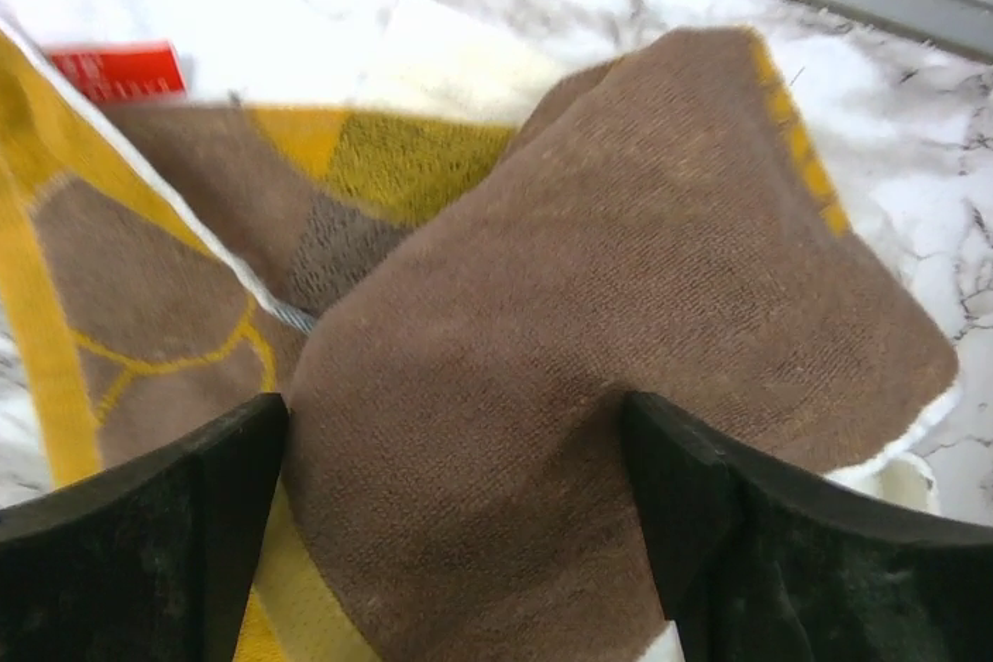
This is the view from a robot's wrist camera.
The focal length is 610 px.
With respect to the fingers, the cloth near x=136, y=185 is located on the left.
Distance from the claw tips to the brown towel near x=638, y=266 is estimated at 5 cm.
The cloth near x=136, y=185 lies ahead of the gripper tips, along the gripper axis, by 6 cm.
